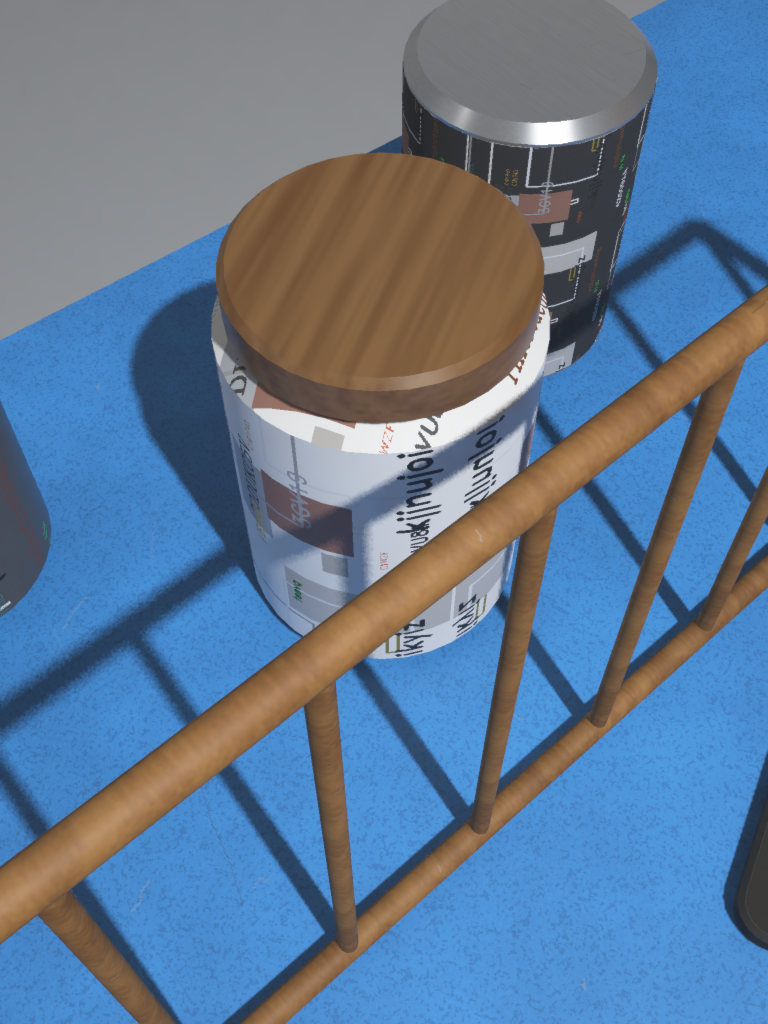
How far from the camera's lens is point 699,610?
365 mm

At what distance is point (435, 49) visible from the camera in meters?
0.34

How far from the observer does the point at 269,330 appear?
258 millimetres

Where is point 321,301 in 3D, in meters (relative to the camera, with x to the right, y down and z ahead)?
(-0.014, -0.047, 0.262)

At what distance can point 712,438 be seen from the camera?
22.2 cm

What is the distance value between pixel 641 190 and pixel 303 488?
0.830 feet

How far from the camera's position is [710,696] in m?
0.35

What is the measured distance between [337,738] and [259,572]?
168 mm

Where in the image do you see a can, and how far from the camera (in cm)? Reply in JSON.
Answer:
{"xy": [540, 132], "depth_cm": 32.4}

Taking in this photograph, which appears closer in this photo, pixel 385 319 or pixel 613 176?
pixel 385 319

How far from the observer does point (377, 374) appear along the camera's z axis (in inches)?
9.87

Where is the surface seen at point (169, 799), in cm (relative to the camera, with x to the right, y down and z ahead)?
(-2.8, 3.8, 15.5)

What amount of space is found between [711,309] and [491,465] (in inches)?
7.38

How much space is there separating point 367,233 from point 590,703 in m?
0.16

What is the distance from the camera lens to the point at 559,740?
33.4cm

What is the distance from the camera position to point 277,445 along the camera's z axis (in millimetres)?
274

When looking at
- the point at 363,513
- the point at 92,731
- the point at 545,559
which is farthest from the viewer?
the point at 92,731

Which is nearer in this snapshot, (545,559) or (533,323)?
(545,559)
